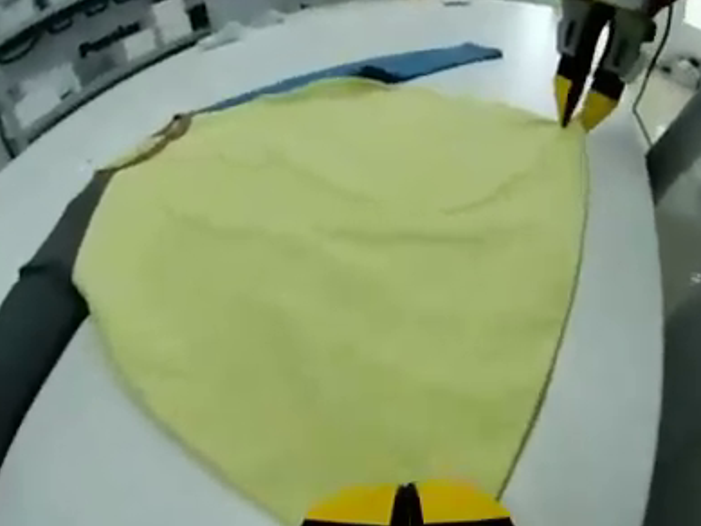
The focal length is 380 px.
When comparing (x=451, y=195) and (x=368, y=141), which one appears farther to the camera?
(x=368, y=141)

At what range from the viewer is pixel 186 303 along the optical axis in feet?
0.613

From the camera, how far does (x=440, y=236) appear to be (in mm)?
201

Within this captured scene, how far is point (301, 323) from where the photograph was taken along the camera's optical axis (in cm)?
17.0

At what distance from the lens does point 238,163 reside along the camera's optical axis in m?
0.292

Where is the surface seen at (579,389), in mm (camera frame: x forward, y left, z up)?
(132, -94, -51)

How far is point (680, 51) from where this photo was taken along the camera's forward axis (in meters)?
3.020

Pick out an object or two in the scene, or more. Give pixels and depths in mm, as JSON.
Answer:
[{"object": "yellow garment", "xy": [343, 272], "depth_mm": 189}]

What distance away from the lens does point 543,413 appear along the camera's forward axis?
0.420ft

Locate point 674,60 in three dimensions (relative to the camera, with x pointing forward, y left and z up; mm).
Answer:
(3182, -4111, 2953)

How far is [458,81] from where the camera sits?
0.402 meters

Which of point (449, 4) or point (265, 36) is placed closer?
point (265, 36)

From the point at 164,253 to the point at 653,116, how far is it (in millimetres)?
3652

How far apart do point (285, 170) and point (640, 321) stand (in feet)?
0.805

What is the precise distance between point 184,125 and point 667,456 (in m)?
0.480

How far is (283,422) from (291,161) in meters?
0.199

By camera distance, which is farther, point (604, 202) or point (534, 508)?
point (604, 202)

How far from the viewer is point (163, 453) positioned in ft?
0.441
